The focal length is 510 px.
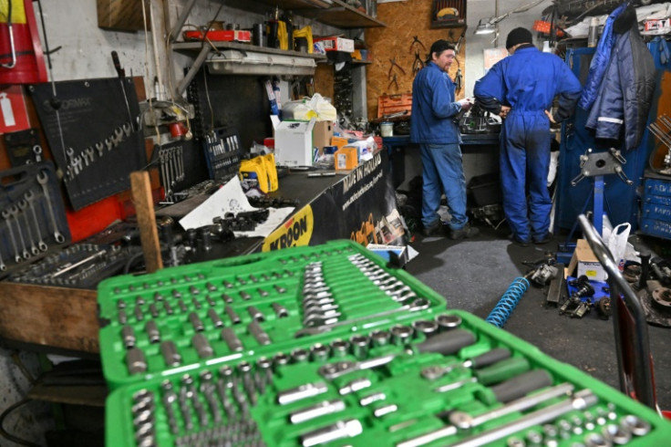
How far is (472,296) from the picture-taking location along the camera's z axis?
3342 mm

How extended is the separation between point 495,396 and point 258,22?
11.6 feet

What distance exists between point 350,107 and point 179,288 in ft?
16.1

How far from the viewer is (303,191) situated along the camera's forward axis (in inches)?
112

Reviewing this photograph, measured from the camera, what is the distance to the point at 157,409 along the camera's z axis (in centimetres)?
71

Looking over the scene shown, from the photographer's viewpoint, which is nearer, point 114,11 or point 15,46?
point 15,46

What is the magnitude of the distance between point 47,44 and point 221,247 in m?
0.99

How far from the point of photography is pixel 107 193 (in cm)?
217

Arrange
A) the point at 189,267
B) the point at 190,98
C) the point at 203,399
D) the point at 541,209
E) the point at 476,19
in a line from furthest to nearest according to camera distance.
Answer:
the point at 476,19
the point at 541,209
the point at 190,98
the point at 189,267
the point at 203,399

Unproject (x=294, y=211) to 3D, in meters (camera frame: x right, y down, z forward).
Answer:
(-0.20, -0.06, 2.40)

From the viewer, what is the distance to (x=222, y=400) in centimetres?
73

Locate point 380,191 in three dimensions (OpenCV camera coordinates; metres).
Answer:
(0.39, -0.28, 4.33)

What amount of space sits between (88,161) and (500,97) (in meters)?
3.39

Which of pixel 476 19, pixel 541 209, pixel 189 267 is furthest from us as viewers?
pixel 476 19

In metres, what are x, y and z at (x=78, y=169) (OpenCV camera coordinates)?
(-1.02, -0.22, 2.01)

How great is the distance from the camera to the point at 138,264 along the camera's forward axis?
166 centimetres

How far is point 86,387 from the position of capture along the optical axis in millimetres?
1573

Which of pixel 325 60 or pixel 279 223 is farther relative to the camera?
pixel 325 60

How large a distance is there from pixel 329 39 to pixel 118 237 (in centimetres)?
309

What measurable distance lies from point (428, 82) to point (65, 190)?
3.18 meters

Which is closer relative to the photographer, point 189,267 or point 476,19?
point 189,267

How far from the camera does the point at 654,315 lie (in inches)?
114

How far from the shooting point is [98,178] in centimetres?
212
